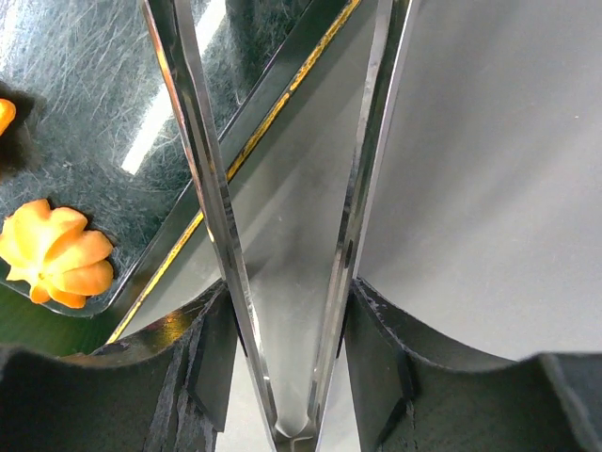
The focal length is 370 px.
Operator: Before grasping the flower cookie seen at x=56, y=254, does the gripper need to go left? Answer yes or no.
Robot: Yes.
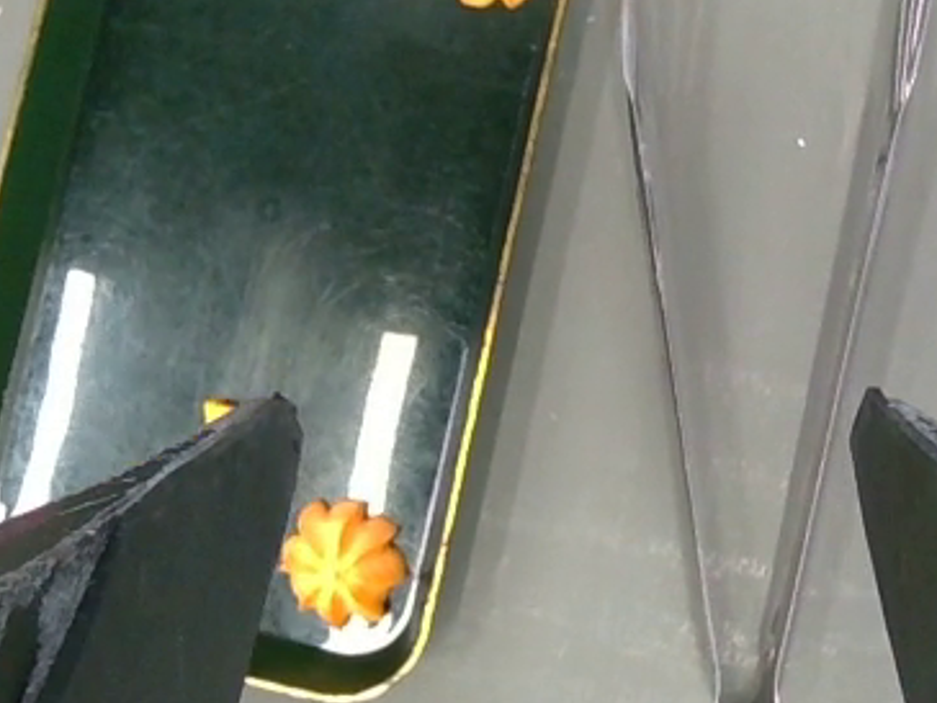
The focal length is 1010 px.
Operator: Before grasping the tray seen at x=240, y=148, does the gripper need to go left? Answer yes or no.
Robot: Yes.
